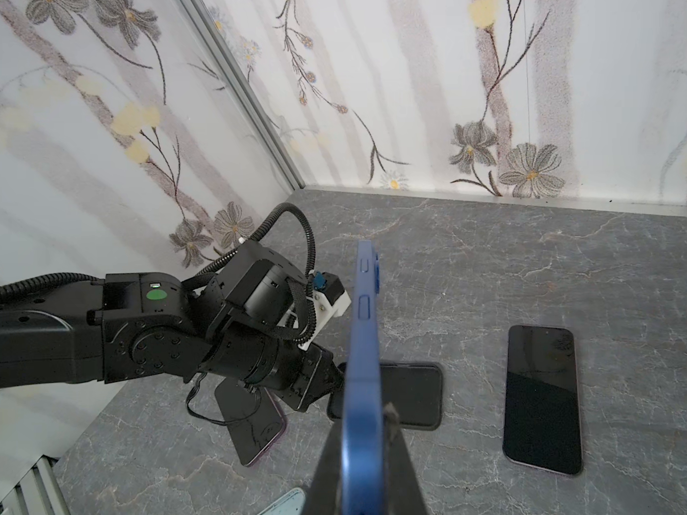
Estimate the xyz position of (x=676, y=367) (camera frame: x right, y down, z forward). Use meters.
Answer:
(0.337, 0.105, 0.322)

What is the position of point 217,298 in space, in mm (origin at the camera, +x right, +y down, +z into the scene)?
(-114, 35, 318)

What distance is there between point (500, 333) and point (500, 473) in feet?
0.492

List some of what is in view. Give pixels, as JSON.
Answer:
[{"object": "blue phone", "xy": [362, 325]}]

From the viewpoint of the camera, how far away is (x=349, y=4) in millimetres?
530

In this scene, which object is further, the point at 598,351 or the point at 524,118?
the point at 524,118

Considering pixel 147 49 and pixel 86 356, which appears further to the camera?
pixel 147 49

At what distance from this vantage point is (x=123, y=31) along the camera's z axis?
0.623 m

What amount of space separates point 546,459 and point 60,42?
0.867 metres

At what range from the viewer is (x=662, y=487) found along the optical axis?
10.89 inches

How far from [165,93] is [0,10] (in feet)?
0.751

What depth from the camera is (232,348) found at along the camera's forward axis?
0.332 meters

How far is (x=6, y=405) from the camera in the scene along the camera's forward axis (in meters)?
0.592

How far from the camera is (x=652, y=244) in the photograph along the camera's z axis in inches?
16.11

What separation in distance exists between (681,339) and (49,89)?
926 mm

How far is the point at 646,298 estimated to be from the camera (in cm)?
37.4

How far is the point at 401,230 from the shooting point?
0.627m

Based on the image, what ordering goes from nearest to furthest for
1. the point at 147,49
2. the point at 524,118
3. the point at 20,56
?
the point at 524,118 < the point at 20,56 < the point at 147,49
